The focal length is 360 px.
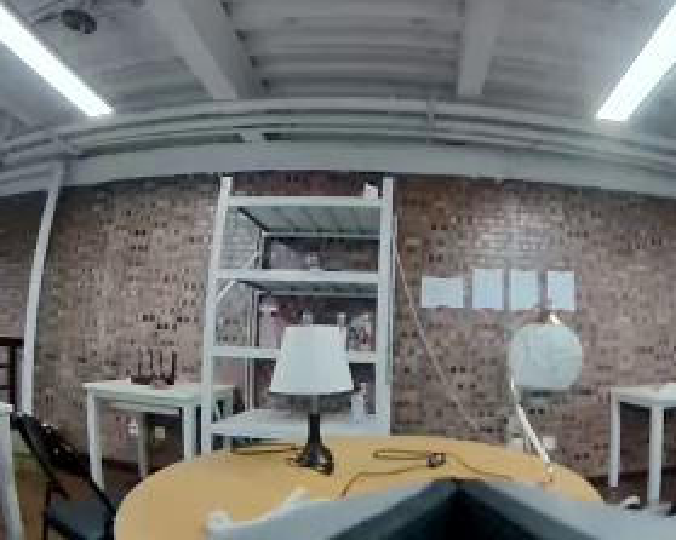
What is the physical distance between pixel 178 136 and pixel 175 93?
33.1 centimetres

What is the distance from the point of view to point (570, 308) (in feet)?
6.692

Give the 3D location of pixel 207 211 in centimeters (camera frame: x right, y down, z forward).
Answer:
(-90.9, -40.3, 255.7)

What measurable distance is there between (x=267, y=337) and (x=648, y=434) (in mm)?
2575

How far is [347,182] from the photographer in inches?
96.21

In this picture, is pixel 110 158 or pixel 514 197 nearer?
pixel 514 197

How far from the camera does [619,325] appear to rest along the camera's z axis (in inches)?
77.09

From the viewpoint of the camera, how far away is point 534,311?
2.077 metres

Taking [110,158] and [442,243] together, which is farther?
[110,158]

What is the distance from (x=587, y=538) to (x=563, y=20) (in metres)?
2.199

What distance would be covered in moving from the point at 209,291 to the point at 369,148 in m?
1.385

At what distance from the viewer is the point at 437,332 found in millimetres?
2153

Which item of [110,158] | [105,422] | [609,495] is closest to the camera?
[609,495]

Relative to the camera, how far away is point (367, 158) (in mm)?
2426

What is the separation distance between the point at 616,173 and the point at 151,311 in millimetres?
3449

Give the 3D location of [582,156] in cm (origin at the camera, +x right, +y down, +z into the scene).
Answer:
(171.5, -87.8, 218.5)

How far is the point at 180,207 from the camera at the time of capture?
2.594m

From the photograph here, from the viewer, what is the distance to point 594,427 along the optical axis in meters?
1.857

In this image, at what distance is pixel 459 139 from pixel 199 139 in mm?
1824

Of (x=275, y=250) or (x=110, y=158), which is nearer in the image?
(x=275, y=250)

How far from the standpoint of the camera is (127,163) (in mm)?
2738

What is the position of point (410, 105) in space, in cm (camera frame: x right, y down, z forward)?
(37.7, -94.2, 195.3)

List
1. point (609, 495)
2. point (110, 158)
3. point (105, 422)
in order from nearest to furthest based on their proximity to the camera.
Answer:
point (609, 495) → point (105, 422) → point (110, 158)
